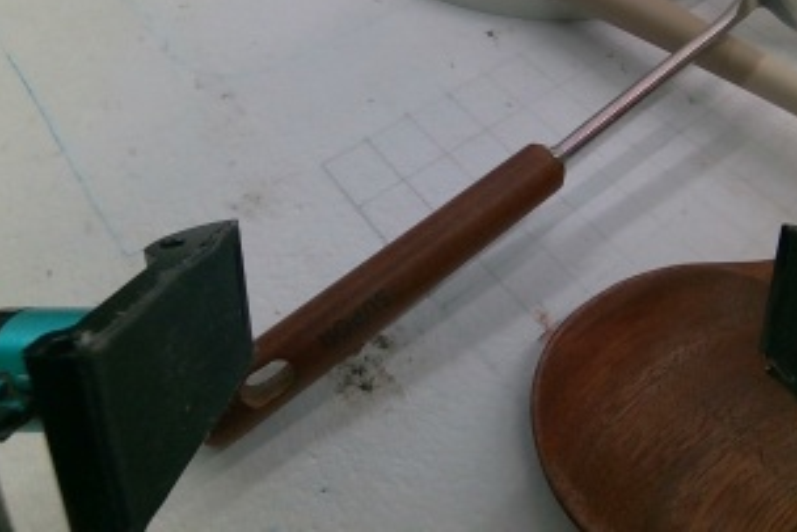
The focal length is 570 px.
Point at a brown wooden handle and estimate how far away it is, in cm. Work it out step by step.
Location: (339, 321)
Edges: (359, 267), (395, 315)
Apparent size = √((395 - 359)² + (315 - 267)²) = 60 px
True size ≈ 1.7 cm
Distance from the camera = focal length × true size / apparent size = 570 × 1.7 / 60 = 16.1 cm
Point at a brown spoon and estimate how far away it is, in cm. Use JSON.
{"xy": [682, 446], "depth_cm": 14.5}
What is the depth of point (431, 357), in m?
0.168
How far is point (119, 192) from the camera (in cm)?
19.9
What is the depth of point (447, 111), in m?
0.225
